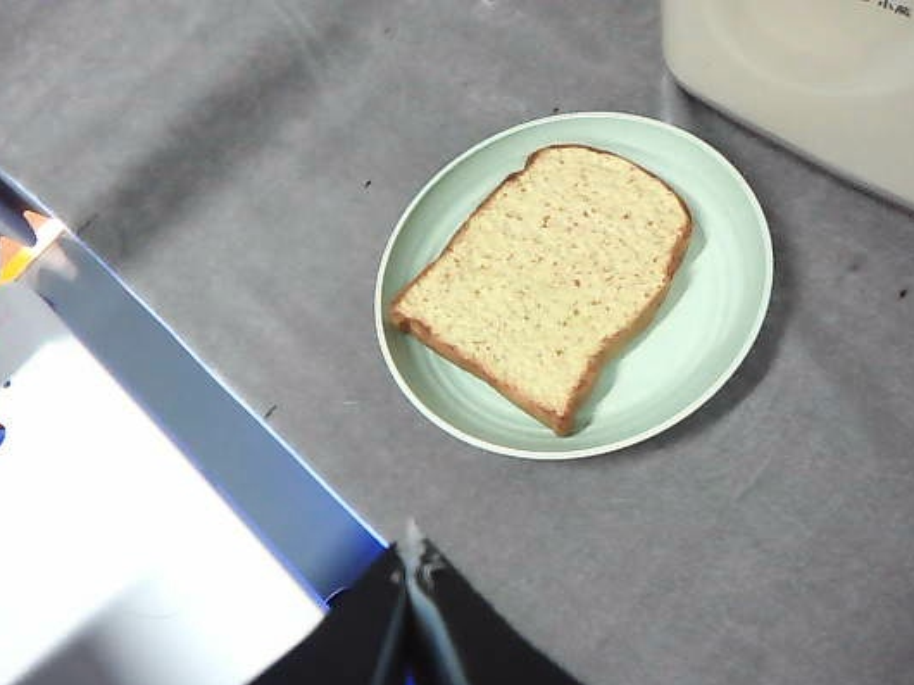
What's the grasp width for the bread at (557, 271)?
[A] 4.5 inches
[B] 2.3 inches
A

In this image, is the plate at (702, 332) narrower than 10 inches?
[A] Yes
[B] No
A

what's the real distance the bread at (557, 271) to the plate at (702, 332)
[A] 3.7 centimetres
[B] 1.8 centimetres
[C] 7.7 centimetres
C

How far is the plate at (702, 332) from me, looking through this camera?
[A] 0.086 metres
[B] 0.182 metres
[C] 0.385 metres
C

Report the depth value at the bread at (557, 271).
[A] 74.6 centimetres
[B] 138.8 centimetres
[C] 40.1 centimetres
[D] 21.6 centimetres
C

